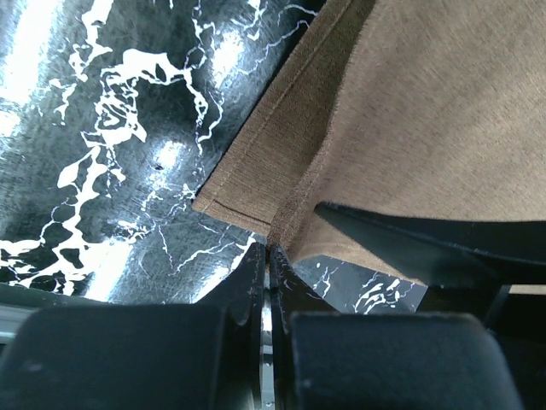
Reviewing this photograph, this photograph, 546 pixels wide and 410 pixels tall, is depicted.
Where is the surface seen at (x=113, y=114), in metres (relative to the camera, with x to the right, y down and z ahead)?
(-0.075, -0.043, 0.154)

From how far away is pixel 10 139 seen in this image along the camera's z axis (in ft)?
0.484

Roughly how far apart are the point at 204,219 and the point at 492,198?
0.753 ft

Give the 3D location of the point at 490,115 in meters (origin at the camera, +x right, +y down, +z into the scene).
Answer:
(0.141, -0.060, 0.214)

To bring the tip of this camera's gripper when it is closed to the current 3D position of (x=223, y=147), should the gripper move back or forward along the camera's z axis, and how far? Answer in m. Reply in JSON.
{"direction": "forward", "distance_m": 0.030}

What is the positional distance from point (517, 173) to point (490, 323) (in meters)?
0.172

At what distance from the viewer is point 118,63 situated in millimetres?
142

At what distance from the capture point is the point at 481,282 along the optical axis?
0.461ft

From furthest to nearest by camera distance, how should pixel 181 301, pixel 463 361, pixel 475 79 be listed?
1. pixel 181 301
2. pixel 475 79
3. pixel 463 361

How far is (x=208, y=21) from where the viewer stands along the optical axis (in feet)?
0.470

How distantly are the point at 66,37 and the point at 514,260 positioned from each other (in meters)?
0.190

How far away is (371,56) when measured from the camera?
166 millimetres

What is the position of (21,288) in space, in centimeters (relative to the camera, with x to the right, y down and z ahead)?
(-14.9, 4.7, 19.4)

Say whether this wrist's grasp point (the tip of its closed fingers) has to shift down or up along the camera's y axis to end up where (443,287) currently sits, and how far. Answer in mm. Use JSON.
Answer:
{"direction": "down", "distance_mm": 21}

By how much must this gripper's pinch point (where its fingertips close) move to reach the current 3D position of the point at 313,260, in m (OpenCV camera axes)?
(0.032, 0.021, 0.105)

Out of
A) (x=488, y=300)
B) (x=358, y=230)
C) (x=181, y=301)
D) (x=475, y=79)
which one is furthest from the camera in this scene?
(x=181, y=301)

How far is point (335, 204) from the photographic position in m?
0.171

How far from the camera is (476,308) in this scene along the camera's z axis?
0.144 meters

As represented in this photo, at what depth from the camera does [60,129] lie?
0.151 m

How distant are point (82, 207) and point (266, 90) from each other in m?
0.115

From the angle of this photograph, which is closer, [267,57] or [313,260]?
[267,57]

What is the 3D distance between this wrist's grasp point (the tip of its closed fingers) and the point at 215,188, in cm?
6.2

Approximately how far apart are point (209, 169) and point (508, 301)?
0.155 meters

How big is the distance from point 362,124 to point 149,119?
0.114 meters

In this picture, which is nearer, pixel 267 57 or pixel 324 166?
pixel 267 57

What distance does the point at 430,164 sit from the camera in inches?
8.89
